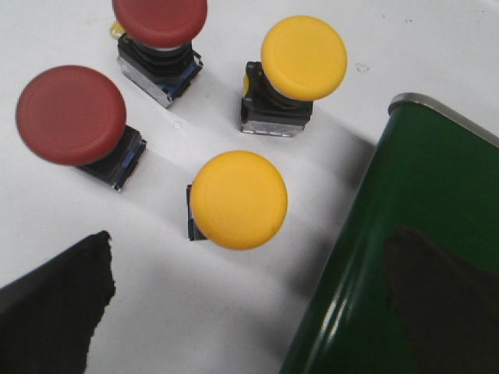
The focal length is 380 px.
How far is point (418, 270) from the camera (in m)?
0.089
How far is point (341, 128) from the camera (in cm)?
24.3
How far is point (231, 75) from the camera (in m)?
0.237
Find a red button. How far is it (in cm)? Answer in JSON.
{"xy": [72, 112], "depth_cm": 14.2}
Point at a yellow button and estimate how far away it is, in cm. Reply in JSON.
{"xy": [238, 192], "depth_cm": 14.7}
